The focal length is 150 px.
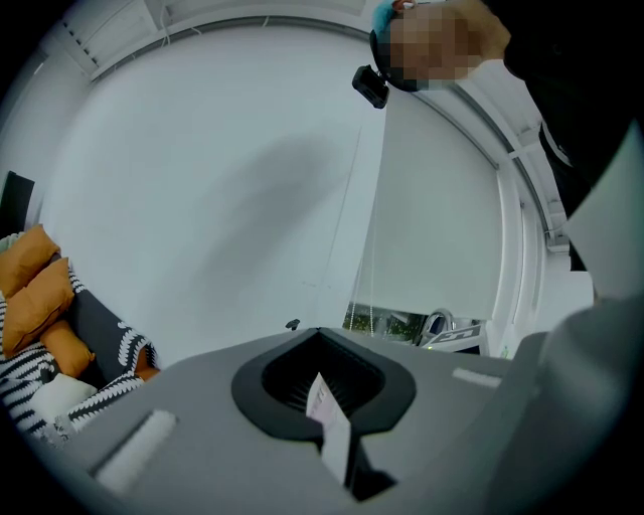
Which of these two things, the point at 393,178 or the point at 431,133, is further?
the point at 431,133

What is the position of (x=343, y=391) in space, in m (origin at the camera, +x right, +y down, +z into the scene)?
(0.015, 0.081, 0.071)

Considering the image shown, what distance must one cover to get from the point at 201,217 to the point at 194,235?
5.5 cm

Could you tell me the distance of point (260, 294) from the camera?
1.259 ft

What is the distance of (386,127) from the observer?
2.179 feet

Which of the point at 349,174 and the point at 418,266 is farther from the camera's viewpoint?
the point at 418,266

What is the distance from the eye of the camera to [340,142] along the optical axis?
0.435 meters

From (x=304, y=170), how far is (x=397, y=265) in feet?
1.799

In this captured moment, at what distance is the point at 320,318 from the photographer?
40.8cm

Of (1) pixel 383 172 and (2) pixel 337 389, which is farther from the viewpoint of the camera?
(1) pixel 383 172

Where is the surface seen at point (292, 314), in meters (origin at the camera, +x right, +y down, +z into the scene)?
(-0.069, 0.164, 0.395)

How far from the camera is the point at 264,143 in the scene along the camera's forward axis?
39.4 cm

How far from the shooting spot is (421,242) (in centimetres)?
66.4

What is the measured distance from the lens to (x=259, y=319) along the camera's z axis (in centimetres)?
38.0

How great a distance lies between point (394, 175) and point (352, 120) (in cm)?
34.2

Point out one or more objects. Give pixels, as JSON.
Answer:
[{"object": "thin white slip", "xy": [327, 414]}]

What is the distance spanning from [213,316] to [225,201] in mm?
325

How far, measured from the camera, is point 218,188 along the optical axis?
37.2 cm
